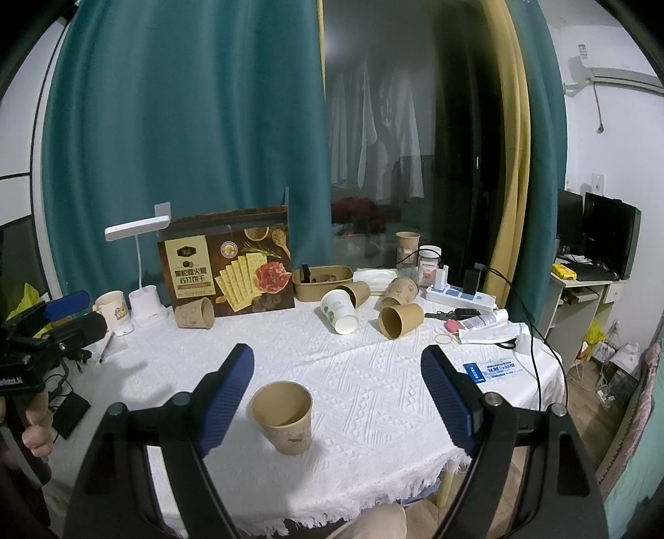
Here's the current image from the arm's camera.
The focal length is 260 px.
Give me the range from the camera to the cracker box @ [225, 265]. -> 22.6 in
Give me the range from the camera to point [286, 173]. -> 25.0 in
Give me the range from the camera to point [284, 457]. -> 10.7 in
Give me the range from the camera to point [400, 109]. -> 51.0 in
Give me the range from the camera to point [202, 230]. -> 20.8 in
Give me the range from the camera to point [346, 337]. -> 21.1 in
